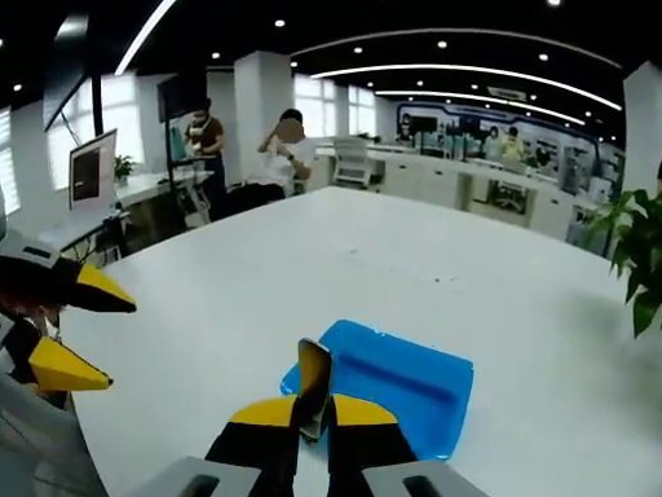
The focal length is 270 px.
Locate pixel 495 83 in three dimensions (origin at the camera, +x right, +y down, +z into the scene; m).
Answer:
(3.150, -3.120, 3.755)

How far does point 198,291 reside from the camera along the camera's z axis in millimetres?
456

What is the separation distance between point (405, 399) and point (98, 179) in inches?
34.61

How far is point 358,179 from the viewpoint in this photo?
2852 mm

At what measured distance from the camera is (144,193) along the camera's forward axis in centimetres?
163.6

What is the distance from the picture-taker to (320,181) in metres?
3.11

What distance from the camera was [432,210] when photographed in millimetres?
918

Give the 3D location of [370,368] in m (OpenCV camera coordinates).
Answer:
(0.048, 0.141, 0.300)

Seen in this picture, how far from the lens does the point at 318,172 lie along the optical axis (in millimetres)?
3083

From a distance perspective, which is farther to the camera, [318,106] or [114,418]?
[318,106]

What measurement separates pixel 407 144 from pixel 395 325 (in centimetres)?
553.5

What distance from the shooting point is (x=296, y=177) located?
221.9cm

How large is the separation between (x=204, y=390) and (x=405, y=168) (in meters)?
2.60

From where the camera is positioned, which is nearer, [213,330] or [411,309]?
[213,330]

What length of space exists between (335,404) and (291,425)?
0.02m

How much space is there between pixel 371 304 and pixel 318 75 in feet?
18.89

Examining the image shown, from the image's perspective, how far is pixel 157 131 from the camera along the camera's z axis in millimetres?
3325

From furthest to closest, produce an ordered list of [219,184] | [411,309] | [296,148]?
[219,184] → [296,148] → [411,309]

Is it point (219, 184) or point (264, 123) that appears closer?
point (219, 184)

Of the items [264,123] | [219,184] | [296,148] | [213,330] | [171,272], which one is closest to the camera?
[213,330]

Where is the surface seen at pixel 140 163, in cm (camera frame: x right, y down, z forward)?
(-285.7, -134.1, 327.4)

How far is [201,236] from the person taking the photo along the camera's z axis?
0.70 meters

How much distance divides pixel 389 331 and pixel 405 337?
0.079 ft
